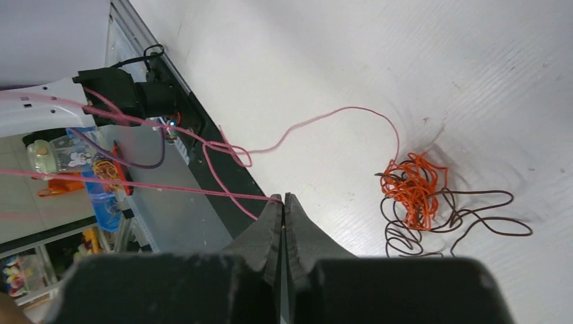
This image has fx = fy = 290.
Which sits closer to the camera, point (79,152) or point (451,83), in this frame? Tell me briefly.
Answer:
Closer: point (451,83)
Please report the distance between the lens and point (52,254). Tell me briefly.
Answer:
Close to 232 cm.
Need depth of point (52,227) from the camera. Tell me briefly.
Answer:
That's 226 cm.
